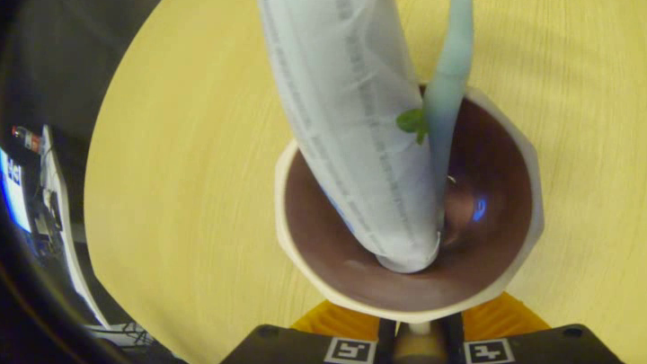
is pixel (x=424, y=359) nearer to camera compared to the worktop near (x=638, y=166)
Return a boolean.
true
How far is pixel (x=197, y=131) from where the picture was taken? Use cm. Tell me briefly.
In this image, the depth of pixel (x=197, y=131) is roughly 25.2 centimetres.
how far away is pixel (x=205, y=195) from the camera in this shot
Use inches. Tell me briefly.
From where the picture was taken, pixel (x=205, y=195) is about 9.2 inches away.
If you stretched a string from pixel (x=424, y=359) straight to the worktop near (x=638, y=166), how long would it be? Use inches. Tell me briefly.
The segment joining pixel (x=424, y=359) and the worktop near (x=638, y=166) has a length of 7.6 inches.
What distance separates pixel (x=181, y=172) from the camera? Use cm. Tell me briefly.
From the viewpoint of this photo, pixel (x=181, y=172) is 25.5 centimetres away.
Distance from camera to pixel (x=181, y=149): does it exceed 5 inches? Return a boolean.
true
